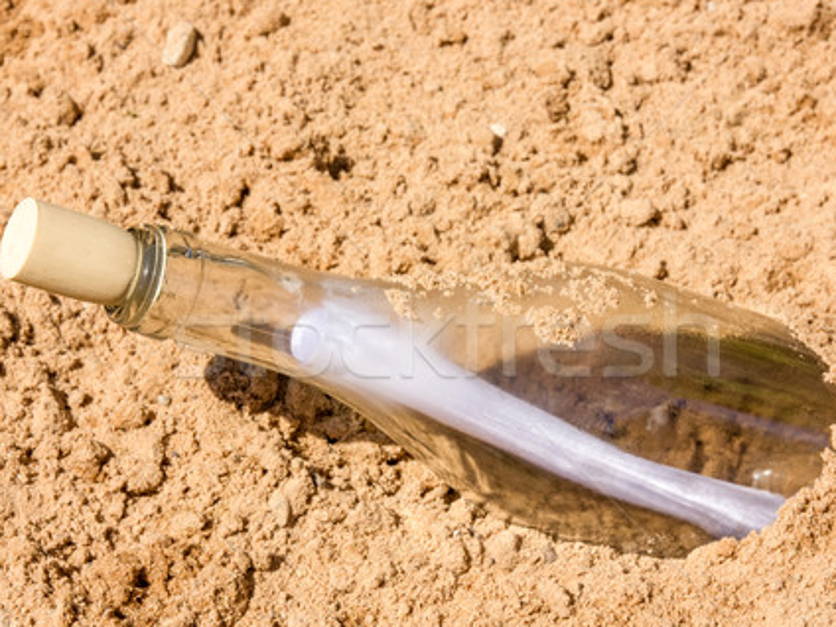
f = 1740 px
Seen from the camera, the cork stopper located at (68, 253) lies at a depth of 42.7 centimetres.
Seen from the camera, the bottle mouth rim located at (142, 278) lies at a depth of 43.8 centimetres.
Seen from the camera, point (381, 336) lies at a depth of 48.7 centimetres.
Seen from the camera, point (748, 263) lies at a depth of 53.1 centimetres.
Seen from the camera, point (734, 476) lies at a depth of 49.3 centimetres.
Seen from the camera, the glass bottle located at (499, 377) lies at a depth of 48.8 centimetres.
